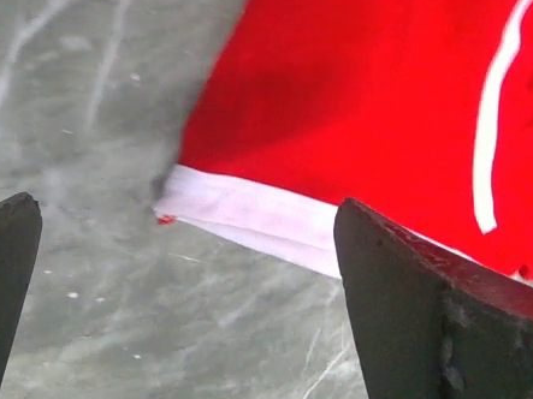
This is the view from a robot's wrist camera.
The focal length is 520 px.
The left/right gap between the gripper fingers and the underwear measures 11.1 cm right.
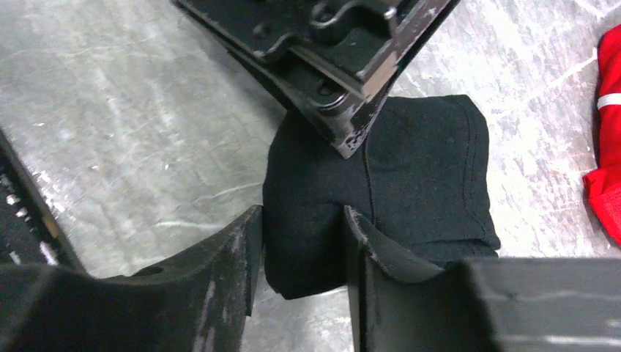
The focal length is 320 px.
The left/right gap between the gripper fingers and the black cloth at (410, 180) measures 5.9 cm right.
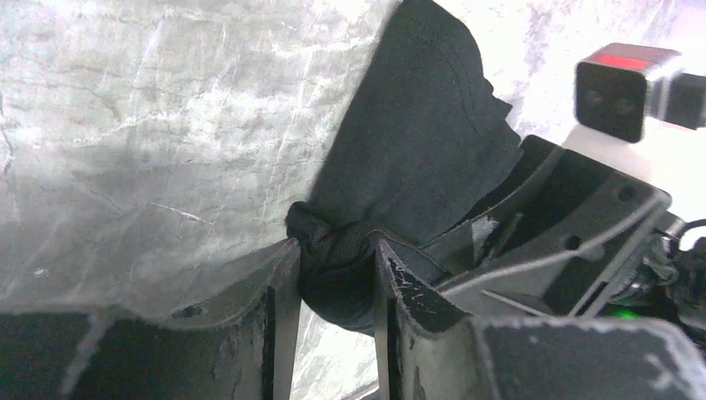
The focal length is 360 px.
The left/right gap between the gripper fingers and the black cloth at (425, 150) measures 4.1 cm right.
